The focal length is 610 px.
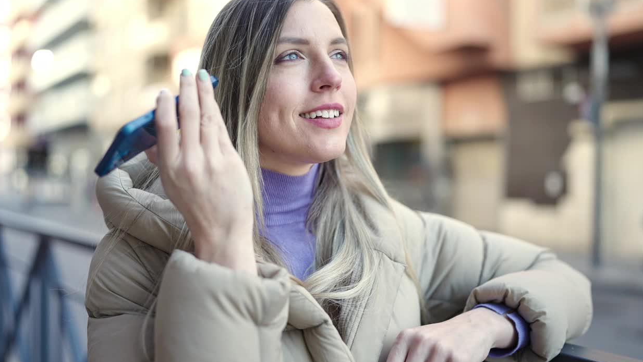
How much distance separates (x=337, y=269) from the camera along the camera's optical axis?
5.05 ft

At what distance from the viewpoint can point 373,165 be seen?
1978mm

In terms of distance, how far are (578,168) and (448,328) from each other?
12.9m

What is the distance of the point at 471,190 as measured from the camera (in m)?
16.1

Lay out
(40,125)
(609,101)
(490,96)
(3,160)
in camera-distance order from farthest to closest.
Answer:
1. (3,160)
2. (40,125)
3. (490,96)
4. (609,101)

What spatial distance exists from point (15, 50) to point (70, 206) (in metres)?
33.4

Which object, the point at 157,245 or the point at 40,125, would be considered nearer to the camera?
the point at 157,245

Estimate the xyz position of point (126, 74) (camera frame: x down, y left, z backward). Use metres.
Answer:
(-5.04, 9.25, -29.11)

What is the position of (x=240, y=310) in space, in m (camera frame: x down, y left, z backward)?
(0.24, 0.15, -1.13)

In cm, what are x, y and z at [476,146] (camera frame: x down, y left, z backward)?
(-90, -405, -1597)

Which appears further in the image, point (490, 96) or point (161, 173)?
point (490, 96)

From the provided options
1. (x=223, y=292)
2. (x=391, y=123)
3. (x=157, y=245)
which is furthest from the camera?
(x=391, y=123)

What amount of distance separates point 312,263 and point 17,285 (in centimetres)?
412

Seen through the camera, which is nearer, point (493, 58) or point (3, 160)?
point (493, 58)

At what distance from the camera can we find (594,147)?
12907 millimetres

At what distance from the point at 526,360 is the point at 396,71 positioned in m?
15.4

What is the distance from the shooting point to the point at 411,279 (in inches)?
64.4

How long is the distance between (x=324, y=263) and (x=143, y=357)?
0.57m

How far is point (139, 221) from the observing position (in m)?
1.37

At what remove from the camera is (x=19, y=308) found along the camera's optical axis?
346 centimetres

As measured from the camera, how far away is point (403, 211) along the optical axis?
6.05 ft

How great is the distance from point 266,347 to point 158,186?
546 mm

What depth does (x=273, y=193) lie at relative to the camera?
170 cm
